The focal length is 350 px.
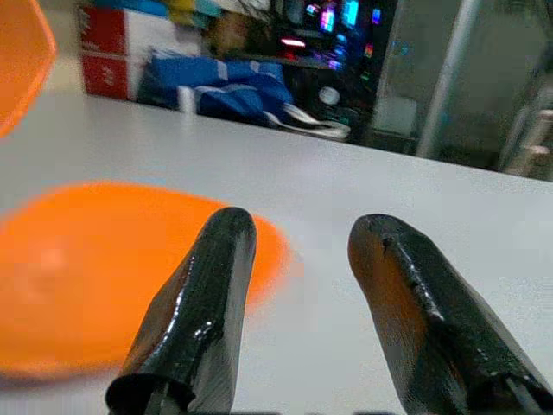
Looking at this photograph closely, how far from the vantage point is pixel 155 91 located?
2.924ft

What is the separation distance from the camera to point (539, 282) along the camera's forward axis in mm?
309

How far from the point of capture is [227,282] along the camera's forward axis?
0.220 ft

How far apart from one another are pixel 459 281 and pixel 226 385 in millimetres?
49

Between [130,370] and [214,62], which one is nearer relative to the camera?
[130,370]

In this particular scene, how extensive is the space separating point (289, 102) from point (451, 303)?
82.4cm

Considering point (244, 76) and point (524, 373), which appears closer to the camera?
point (524, 373)

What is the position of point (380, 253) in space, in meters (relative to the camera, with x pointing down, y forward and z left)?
(0.012, 0.081, -0.024)

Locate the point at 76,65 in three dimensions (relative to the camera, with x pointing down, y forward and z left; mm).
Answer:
(-358, 898, 517)

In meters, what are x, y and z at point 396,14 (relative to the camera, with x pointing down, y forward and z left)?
(-0.577, 1.060, -0.364)

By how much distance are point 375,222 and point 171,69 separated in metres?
0.840

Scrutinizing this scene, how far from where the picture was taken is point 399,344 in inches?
2.86

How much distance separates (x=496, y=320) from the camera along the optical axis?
6.2 centimetres

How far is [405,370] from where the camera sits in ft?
0.231

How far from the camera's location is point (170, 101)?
83.1 centimetres

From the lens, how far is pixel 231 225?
0.087m

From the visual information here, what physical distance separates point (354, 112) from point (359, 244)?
882mm

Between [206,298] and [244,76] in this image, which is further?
[244,76]

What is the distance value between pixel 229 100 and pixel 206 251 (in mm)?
786

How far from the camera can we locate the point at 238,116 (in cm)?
84.1
